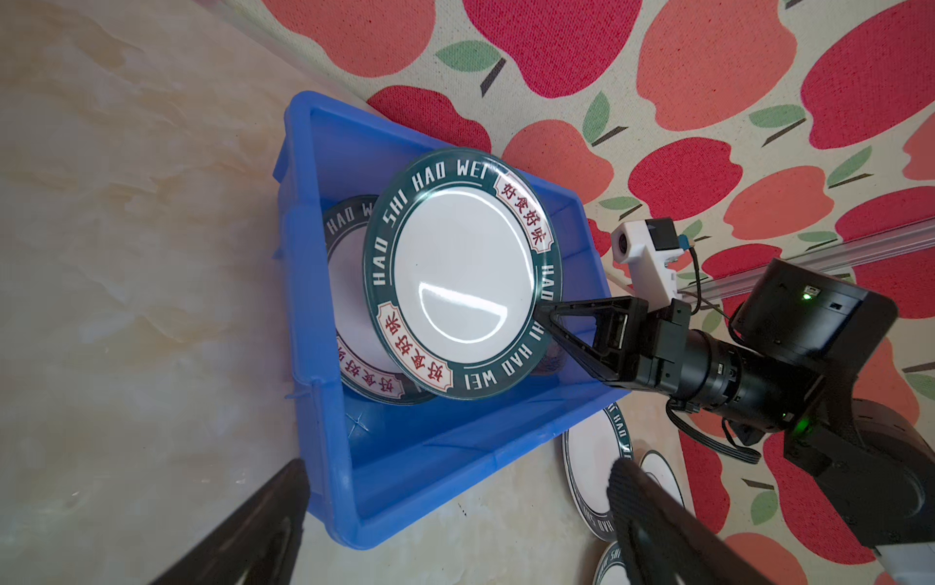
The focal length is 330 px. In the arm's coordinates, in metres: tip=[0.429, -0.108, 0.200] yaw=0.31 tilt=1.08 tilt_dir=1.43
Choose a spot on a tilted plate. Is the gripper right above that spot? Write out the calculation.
Tilted plate: at (456, 273)
Spot straight below the gripper: (339, 467)
Gap right in the image ≈ 0.080 m
Gap up in the image ≈ 0.130 m
Image right, in the arm's axes = (cos(yaw), sin(yaw)) = (cos(0.31), sin(0.31)) = (0.952, 0.305)
Image up, in the arm's axes = (-sin(yaw), cos(yaw)) = (-0.305, 0.952)
Move = gap right * image right + gap up * image up = 0.080 * (0.952, 0.305) + 0.130 * (-0.305, 0.952) = (0.037, 0.148) m
Target = tip + move = (0.429, -0.108) + (0.037, 0.148) = (0.466, 0.040) m
Distance to move = sqrt(0.037^2 + 0.148^2) = 0.153 m
Lined up (within 0.02 m)? 0.153 >= 0.02, so no
